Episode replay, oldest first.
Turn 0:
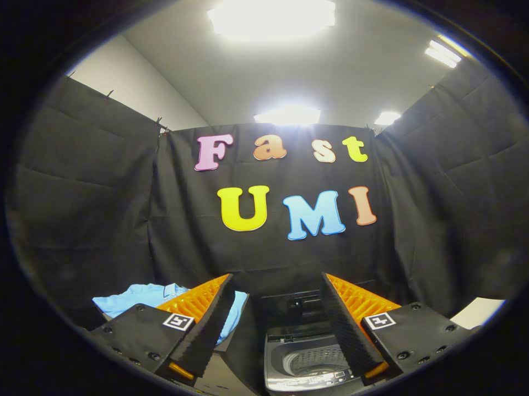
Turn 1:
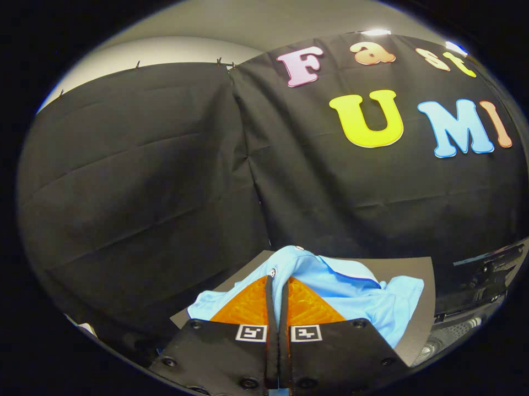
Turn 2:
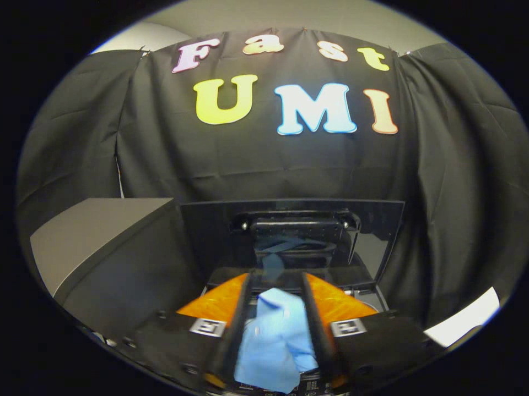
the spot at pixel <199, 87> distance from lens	0.704 m
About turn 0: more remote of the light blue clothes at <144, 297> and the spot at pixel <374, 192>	The spot at pixel <374, 192>
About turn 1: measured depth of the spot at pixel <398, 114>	0.527 m
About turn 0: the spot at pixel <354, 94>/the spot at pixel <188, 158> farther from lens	The spot at pixel <354, 94>
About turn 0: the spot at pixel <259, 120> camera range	2.685 m
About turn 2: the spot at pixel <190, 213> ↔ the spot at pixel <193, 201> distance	0.605 m
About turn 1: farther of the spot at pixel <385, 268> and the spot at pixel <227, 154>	The spot at pixel <227, 154>
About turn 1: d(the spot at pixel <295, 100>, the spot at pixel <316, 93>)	0.108 m
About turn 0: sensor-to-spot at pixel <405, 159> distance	0.950 m
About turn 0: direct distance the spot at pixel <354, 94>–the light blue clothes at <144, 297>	3.264 m
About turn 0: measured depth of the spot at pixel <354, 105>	2.371 m
